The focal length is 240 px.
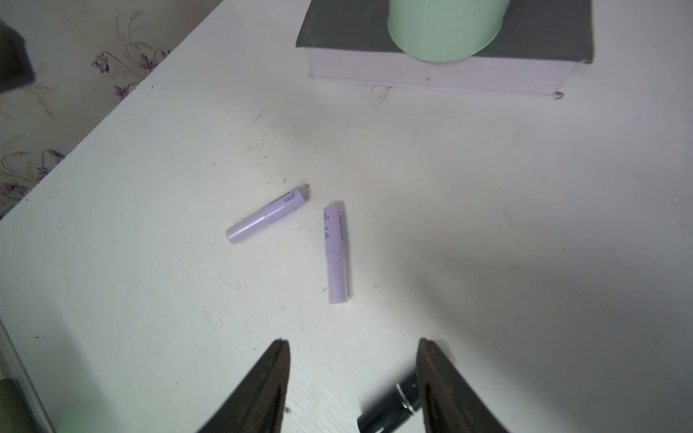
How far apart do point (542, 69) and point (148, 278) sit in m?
0.424

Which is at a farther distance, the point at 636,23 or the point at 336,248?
the point at 636,23

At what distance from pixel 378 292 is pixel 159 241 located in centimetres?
23.6

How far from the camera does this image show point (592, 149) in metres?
0.223

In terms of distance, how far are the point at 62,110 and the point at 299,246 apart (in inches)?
15.23

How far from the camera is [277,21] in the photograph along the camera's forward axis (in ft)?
1.091

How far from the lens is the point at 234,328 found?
0.728 feet

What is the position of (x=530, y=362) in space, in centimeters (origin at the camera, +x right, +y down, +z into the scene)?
(13.7, 10.4, 18.4)

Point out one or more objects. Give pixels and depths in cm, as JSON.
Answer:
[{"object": "black lipstick", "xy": [390, 409], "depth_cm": 17.4}]

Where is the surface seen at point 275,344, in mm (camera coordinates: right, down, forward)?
(-27, 44, 89)

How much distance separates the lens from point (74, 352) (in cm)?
23.7

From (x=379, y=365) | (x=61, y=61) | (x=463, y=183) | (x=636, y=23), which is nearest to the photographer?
(x=379, y=365)

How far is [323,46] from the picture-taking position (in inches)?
9.91

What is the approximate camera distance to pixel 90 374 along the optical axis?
0.229m

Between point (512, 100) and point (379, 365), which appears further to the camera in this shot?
point (512, 100)

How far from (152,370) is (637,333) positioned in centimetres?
40.0

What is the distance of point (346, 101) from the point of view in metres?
0.277

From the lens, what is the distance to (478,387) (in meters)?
0.184
